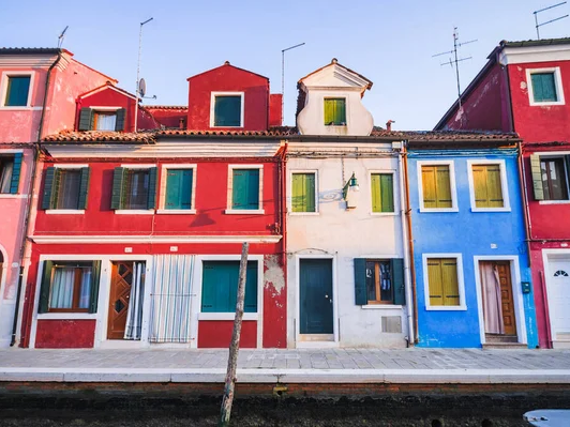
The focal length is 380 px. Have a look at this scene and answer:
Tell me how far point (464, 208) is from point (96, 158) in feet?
40.0

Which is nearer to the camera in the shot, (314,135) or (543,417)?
(543,417)

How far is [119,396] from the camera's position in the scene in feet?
25.8

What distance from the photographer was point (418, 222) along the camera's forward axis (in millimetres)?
12398

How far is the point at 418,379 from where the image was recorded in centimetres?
784

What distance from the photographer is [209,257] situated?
12.2 m

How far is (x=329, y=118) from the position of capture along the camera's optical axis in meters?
13.4

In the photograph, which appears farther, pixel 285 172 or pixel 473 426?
pixel 285 172

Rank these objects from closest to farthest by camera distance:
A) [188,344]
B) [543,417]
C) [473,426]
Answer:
[543,417]
[473,426]
[188,344]

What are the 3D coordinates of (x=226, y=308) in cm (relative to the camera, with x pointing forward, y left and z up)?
(1191, 180, -294)

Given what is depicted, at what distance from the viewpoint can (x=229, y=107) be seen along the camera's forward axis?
1386 cm

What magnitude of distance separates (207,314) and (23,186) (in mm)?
7328

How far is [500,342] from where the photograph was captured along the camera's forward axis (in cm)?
1147

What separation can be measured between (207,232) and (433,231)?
7.27m

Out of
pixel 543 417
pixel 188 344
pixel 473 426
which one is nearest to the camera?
pixel 543 417

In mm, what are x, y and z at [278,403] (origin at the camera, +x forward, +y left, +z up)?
(7728, 138, -3824)

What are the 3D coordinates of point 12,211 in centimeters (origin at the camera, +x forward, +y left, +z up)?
(1252, 872, 7)

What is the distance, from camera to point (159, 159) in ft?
42.4

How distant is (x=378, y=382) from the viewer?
781cm

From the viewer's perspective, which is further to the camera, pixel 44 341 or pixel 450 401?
pixel 44 341

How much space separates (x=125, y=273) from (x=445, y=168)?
11.0 m

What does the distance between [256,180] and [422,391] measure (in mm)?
7887

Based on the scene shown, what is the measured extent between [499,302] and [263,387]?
27.4ft
